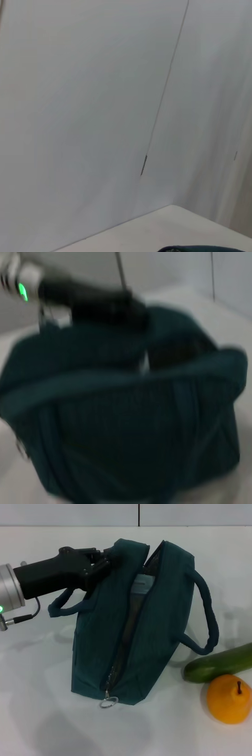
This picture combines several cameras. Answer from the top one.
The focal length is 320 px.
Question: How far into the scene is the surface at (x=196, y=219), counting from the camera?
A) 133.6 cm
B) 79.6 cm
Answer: B) 79.6 cm

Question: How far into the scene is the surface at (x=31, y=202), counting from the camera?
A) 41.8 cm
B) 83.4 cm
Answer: A) 41.8 cm

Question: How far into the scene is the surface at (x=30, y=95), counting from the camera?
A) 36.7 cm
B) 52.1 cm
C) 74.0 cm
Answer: A) 36.7 cm

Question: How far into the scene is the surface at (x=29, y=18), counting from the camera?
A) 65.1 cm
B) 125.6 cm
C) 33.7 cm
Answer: C) 33.7 cm

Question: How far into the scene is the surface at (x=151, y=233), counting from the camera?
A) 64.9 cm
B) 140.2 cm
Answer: A) 64.9 cm

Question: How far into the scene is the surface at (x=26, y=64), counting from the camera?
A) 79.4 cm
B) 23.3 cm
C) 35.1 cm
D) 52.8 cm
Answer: C) 35.1 cm

